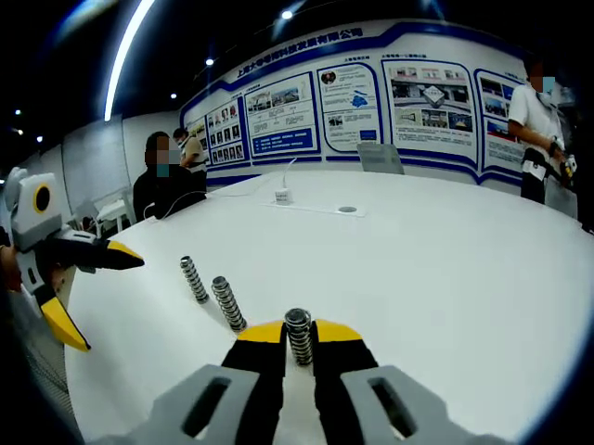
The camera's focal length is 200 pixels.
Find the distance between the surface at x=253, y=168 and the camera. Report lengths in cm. 294.0 centimetres
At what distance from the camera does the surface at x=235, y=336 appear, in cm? 15.3 centimetres
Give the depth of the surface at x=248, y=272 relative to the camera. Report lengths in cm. 25.0 centimetres
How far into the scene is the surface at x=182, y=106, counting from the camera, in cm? 331.9 centimetres
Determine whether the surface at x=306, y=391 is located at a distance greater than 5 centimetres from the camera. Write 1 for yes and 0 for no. 1
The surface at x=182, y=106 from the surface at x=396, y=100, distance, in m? 4.513 metres
